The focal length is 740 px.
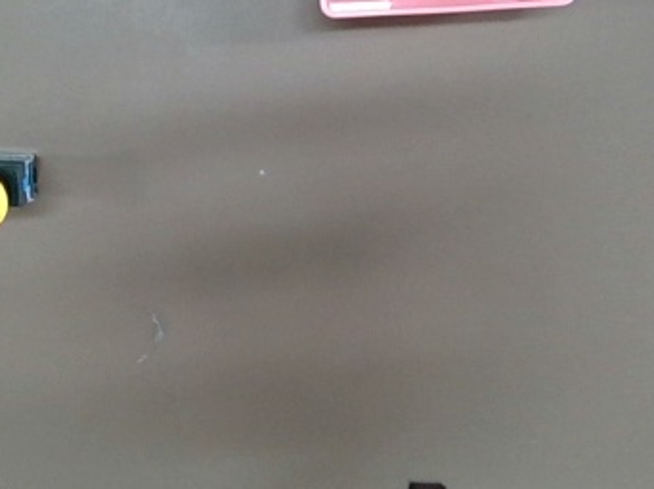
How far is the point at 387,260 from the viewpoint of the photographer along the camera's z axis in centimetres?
54.2

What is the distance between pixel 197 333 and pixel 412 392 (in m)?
0.17

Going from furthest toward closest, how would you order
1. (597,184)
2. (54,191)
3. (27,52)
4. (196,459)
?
(196,459) > (597,184) > (54,191) > (27,52)

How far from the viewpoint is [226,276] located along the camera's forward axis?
1.749ft

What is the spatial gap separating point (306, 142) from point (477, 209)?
13.1cm

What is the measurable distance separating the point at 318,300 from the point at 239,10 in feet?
0.70

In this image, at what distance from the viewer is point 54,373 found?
1.782ft

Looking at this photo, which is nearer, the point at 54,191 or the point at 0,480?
the point at 54,191

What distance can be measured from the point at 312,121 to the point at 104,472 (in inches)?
12.67

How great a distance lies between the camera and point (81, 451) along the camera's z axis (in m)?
0.57

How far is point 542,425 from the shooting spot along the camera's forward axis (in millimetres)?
600

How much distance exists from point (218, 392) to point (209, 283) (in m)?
0.09

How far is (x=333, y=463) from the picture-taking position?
1.945ft

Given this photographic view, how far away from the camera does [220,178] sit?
51.0 centimetres

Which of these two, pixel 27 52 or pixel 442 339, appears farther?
pixel 442 339

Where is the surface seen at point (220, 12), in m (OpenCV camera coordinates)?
(-0.069, -0.151, 0.475)

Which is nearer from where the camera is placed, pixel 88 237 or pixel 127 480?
pixel 88 237

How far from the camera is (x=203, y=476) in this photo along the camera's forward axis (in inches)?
23.04

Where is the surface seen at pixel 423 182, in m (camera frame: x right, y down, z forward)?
(0.066, -0.043, 0.527)

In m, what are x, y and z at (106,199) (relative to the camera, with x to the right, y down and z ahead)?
(-0.155, -0.031, 0.506)

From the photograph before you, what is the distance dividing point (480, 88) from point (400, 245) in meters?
0.12

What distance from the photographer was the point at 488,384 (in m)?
0.58

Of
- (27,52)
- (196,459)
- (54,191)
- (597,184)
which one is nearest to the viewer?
(27,52)
